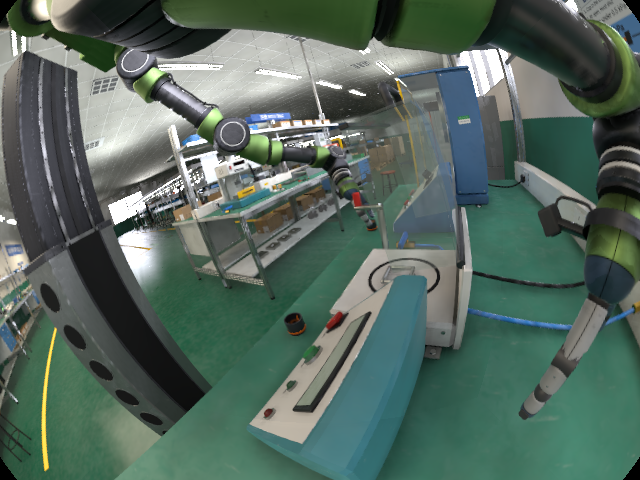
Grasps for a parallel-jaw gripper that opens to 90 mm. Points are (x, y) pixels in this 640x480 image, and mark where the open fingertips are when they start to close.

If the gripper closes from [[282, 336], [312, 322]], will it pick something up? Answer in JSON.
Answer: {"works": true}

